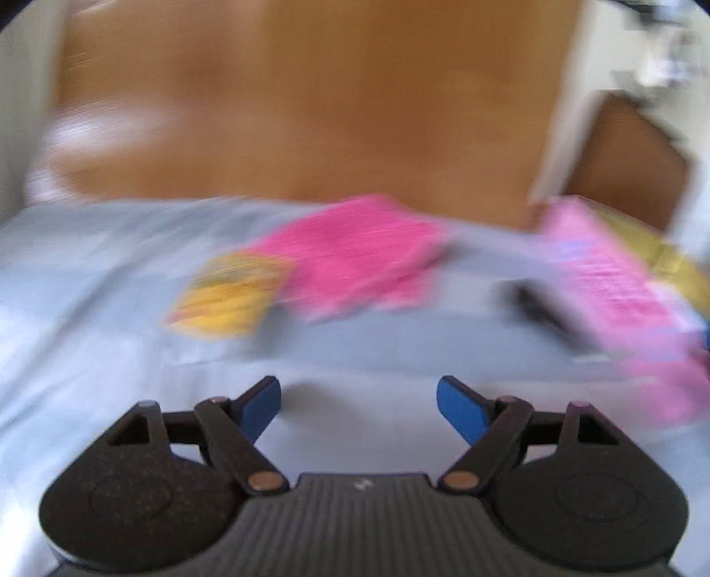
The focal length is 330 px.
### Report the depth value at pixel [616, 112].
35.5 centimeters.

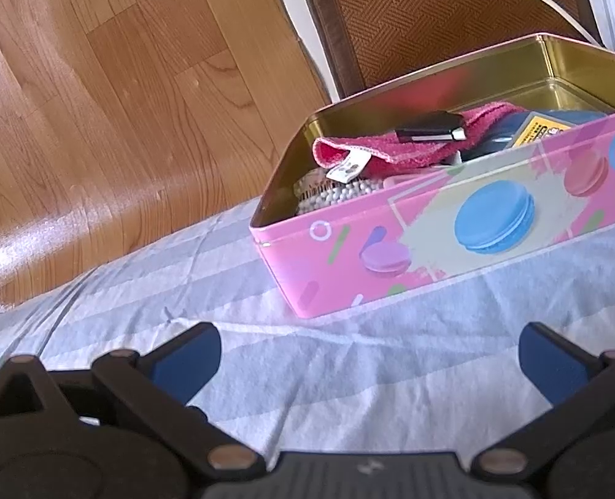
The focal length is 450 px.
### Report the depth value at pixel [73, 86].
56.4 centimeters.

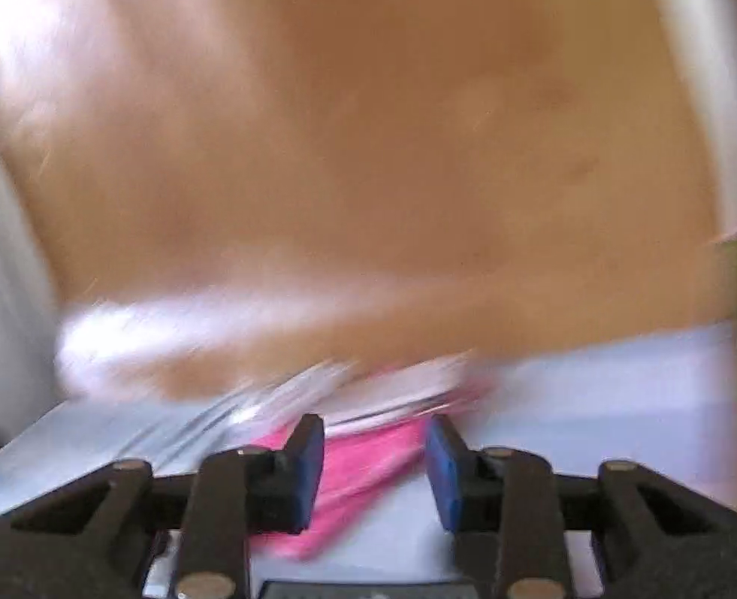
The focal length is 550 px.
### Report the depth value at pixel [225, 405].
48.2 centimeters.

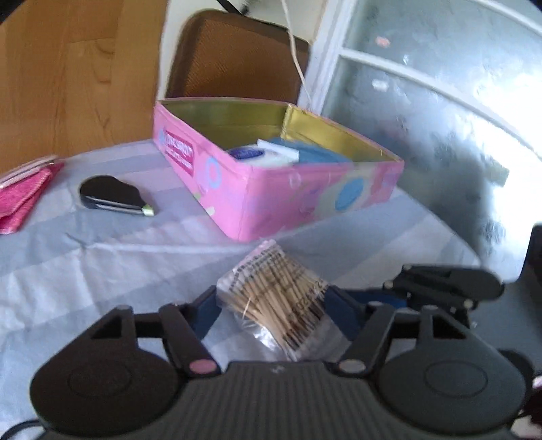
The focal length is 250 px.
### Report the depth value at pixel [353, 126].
56.1 centimeters.

